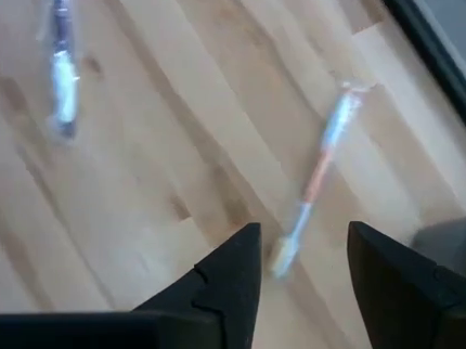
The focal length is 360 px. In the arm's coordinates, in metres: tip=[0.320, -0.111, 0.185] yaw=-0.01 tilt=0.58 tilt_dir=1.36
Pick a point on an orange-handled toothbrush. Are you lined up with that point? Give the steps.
Orange-handled toothbrush: at (318, 175)
Going straight down, the gripper lands at: (261, 249)
Error right in the image ≈ 0.048 m
Error up in the image ≈ 0.064 m
Image right, in the arm's axes = (cos(yaw), sin(yaw)) = (cos(-0.01), sin(-0.01)) = (1.000, -0.010)
Image up, in the arm's axes = (-sin(yaw), cos(yaw)) = (0.010, 1.000)
Move = error right × image right + error up × image up = 0.048 × (1.000, -0.010) + 0.064 × (0.010, 1.000) = (0.049, 0.064) m
Goal = tip + move = (0.320, -0.111) + (0.049, 0.064) = (0.369, -0.047) m
Distance to move = √(0.049² + 0.064²) = 0.081 m
Lined up (within 0.02 m)? 0.081 ≥ 0.02, so no
